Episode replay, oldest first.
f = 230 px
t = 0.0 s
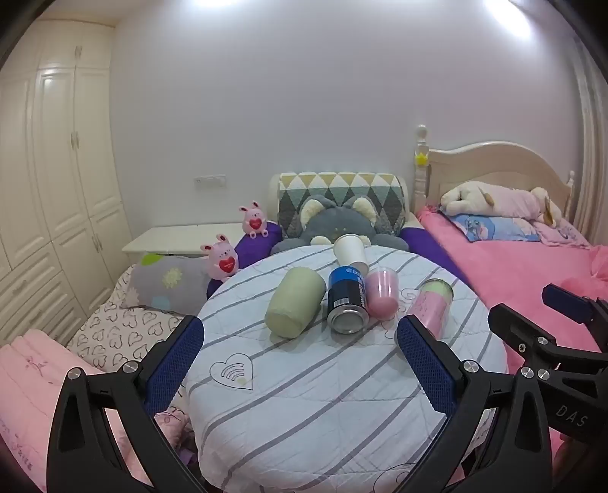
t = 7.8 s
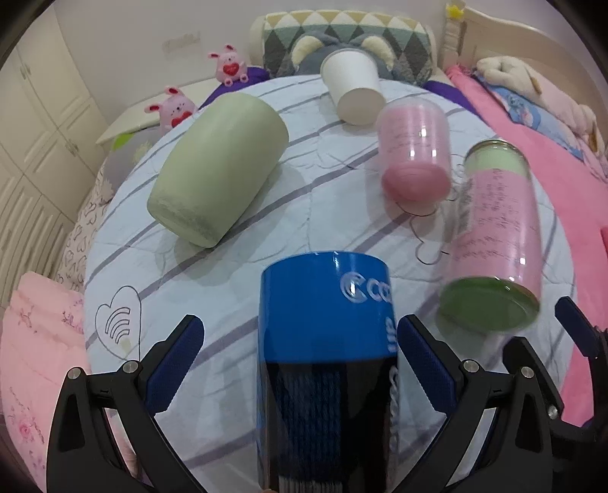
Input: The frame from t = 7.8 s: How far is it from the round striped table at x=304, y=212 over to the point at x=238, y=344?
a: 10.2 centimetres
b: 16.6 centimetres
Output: a
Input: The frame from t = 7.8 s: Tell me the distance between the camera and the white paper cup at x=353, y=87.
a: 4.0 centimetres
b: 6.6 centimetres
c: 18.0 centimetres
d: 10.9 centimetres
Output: c
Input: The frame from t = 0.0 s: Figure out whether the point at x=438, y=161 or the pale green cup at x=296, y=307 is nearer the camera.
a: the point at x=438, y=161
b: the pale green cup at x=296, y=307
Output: b
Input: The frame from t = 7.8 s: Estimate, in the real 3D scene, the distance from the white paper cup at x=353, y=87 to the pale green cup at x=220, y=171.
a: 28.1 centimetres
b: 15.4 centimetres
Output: b
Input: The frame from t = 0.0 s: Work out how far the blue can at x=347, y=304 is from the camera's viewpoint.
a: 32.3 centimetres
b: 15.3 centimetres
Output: a
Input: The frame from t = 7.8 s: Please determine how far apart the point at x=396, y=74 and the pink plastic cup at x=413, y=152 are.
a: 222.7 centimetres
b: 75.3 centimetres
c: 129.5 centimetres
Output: b
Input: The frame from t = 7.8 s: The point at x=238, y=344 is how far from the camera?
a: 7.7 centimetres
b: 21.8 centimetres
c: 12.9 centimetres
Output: c
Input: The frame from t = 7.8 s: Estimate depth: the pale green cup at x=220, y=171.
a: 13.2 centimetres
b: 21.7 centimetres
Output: a
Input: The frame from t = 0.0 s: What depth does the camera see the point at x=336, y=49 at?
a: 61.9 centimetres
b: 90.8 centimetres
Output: b
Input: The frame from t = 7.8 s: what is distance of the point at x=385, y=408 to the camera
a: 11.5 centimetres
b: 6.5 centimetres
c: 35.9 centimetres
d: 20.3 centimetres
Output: b
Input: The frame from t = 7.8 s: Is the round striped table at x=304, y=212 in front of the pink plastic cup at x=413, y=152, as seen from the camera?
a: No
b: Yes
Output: a
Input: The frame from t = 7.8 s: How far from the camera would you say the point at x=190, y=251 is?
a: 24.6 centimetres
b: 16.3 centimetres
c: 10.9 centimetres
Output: b
